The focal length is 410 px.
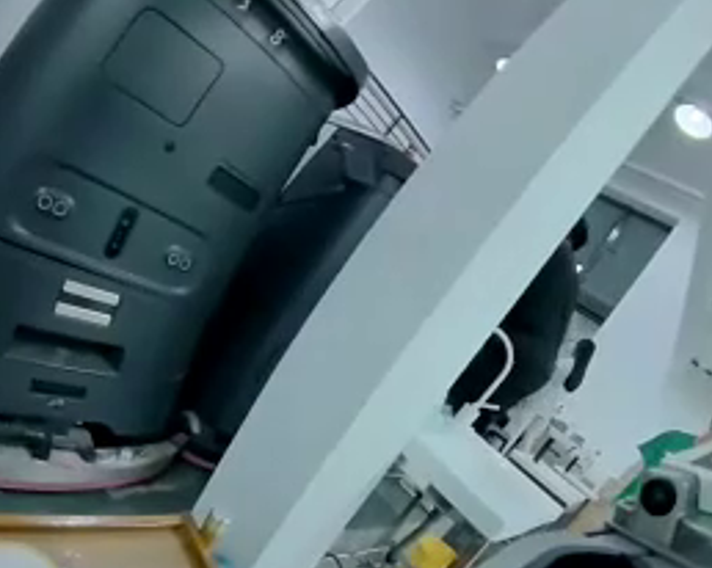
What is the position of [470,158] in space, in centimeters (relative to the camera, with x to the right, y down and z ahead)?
(20.2, -23.9, 78.3)

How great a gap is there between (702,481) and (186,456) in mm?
1136

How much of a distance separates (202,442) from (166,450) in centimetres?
14.2

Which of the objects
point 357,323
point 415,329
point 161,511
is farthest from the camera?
point 161,511

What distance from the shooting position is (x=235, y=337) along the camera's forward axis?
113.2 centimetres

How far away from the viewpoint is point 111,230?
26.74 inches

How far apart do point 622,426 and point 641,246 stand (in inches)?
109.79

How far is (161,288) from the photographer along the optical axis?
77.8 centimetres

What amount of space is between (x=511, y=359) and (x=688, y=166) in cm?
536.6

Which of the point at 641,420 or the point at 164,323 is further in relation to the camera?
the point at 641,420

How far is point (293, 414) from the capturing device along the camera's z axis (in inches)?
30.34

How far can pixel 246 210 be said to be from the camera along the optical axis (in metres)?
0.840

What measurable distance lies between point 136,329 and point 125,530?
1.607 ft

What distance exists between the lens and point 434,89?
6118mm

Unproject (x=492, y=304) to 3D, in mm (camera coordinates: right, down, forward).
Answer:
(255, 31, 771)

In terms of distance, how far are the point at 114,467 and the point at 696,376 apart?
5.796 meters

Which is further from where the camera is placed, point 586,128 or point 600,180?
point 600,180

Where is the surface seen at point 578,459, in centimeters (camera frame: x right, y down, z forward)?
(206.7, 153.0, 325.7)

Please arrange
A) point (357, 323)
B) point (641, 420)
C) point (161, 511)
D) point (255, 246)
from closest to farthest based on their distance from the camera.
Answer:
1. point (357, 323)
2. point (161, 511)
3. point (255, 246)
4. point (641, 420)

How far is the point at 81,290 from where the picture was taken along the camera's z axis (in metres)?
0.675

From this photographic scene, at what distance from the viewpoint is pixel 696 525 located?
11.2cm

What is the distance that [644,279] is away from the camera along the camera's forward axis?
16.451 feet

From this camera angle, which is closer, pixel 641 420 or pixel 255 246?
pixel 255 246
